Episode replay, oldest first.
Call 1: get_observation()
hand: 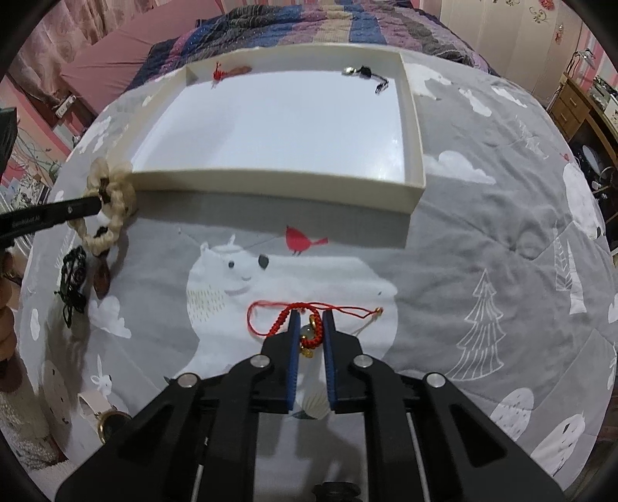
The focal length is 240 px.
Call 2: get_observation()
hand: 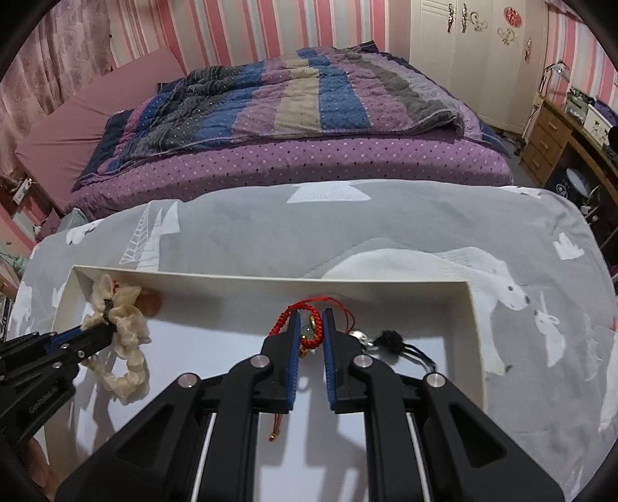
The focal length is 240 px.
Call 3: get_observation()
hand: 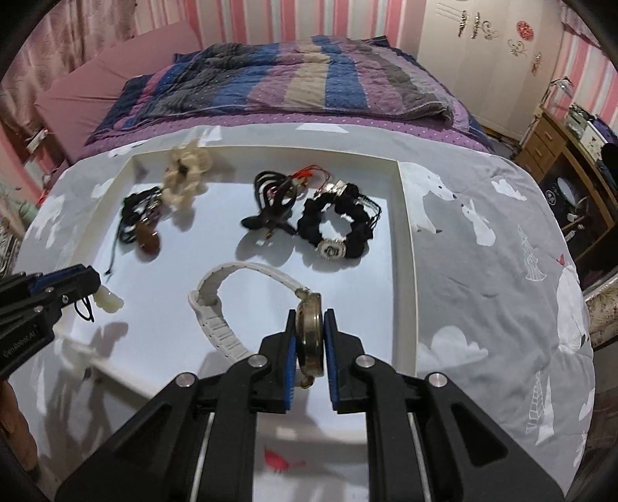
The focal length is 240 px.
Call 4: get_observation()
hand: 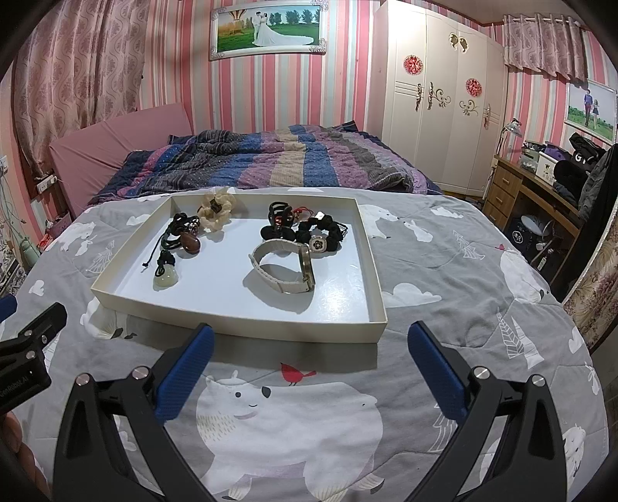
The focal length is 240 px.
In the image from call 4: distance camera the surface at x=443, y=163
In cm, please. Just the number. 221.2
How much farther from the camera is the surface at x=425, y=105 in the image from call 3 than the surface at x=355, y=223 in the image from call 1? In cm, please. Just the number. 54.9
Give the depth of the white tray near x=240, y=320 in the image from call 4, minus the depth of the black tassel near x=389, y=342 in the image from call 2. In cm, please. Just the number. 6.4
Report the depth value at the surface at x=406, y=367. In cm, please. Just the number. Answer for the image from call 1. 12.8
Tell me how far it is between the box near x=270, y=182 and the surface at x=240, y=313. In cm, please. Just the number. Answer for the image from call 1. 9.2
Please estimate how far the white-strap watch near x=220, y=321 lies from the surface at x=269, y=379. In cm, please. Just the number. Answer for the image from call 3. 7.2
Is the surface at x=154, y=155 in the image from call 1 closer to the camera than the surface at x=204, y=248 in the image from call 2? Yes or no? no
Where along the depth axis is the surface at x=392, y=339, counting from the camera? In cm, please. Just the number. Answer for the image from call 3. 16.5
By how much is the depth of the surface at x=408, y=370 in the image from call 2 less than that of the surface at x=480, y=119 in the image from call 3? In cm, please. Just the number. 156.8
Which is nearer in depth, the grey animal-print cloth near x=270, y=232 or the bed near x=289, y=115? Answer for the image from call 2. grey animal-print cloth
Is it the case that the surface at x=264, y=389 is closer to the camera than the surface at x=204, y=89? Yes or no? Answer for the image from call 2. yes
